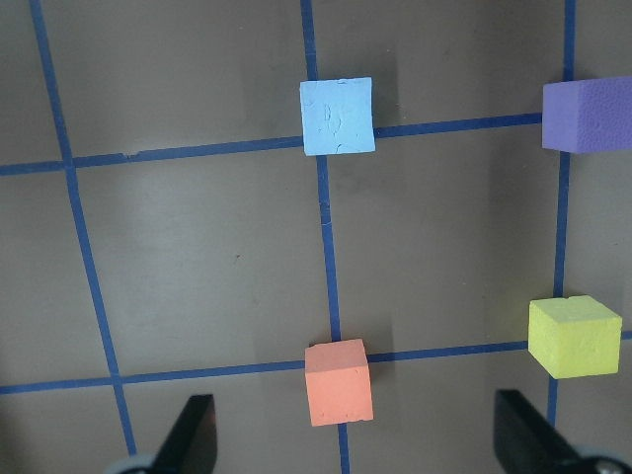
I want to know how far the spot at pixel (220, 110) is from the camera. [cm] Answer in JSON. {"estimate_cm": 43.2}
Between the spot at pixel (322, 455) and the spot at pixel (91, 189), what's closest to the camera? Answer in JSON. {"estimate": "spot at pixel (91, 189)"}
For this image, determine the depth of the spot at pixel (312, 377). [cm] Answer in JSON. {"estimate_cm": 43.9}
How far does the camera sit from the spot at pixel (197, 295), in cm? Answer in JSON. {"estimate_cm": 47.9}
Give me the range from the camera to the spot at pixel (133, 109). [cm] Answer in JSON. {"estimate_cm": 43.1}
How far is the spot at pixel (367, 457) from me, looking through this camera, in cm? Answer in JSON. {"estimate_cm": 53.4}
Next, the distance between the spot at pixel (220, 110) and the spot at pixel (367, 457). [cm] Answer in JSON. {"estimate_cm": 41.8}
